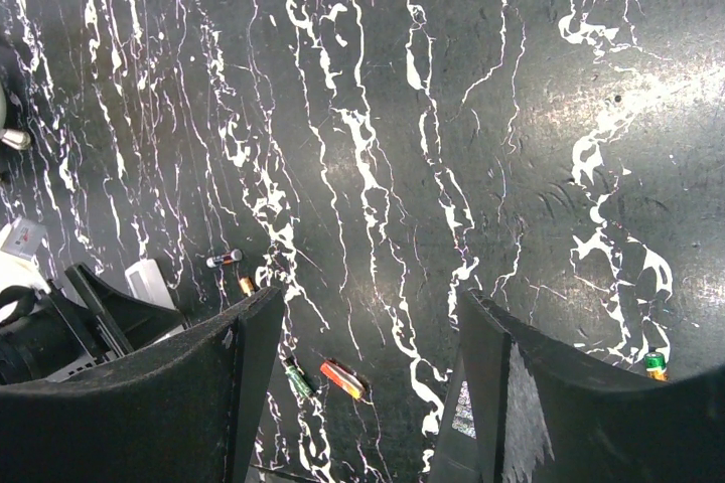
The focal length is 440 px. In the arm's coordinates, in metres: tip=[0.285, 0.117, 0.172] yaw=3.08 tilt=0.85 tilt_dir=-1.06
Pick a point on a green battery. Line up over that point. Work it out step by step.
Green battery: pixel (293, 372)
Going straight down, the gripper lands at: (504, 233)
Error right in the picture ≈ -0.191 m
Error up in the picture ≈ -0.147 m
Picture right, in the arm's axes = (cos(yaw), sin(yaw)) = (cos(3.08), sin(3.08)) = (-0.998, 0.062)
Picture up, in the arm's axes = (-sin(yaw), cos(yaw)) = (-0.062, -0.998)
Move = error right × picture right + error up × picture up = -0.191 × (-0.998, 0.062) + (-0.147) × (-0.062, -0.998) = (0.200, 0.135) m
Target = tip + move = (0.285, 0.117) + (0.200, 0.135) = (0.485, 0.252) m
Length of the move = √(0.200² + 0.135²) = 0.241 m
Lined up before moving (within 0.02 m)? 0.241 ≥ 0.02, so no
